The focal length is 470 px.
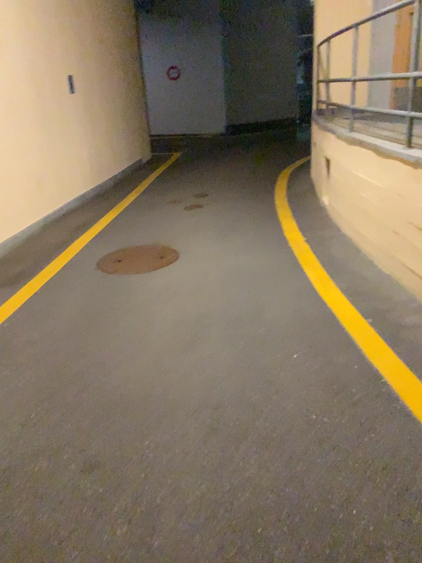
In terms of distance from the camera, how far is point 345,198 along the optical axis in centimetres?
430

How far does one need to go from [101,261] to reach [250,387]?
2391 mm

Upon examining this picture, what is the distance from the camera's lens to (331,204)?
472 centimetres

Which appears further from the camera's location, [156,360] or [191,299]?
[191,299]

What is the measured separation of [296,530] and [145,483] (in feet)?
1.96

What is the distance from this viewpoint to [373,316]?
292 cm

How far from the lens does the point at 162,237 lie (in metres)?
4.84

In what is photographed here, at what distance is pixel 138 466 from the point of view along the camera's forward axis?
1.91 m

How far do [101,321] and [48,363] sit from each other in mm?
548

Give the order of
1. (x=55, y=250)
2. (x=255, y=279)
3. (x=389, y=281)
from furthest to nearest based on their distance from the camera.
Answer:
(x=55, y=250), (x=255, y=279), (x=389, y=281)

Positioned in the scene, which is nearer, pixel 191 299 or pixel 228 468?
pixel 228 468

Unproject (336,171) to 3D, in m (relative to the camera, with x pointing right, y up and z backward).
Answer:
(1.20, 0.99, -4.43)

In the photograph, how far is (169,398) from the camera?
232 cm

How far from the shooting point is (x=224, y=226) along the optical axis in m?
5.00

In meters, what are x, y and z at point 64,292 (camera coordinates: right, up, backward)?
(-1.18, -0.14, -3.74)

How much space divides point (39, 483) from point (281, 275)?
236cm

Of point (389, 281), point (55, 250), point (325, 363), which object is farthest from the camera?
point (55, 250)

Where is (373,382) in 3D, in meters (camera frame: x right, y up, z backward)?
(0.81, -0.53, -2.32)

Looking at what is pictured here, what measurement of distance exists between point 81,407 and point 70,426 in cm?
15

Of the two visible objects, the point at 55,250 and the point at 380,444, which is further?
the point at 55,250

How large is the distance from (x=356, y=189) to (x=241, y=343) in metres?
1.95

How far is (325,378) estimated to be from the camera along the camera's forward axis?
7.81ft

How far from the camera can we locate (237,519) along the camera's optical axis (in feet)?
5.41
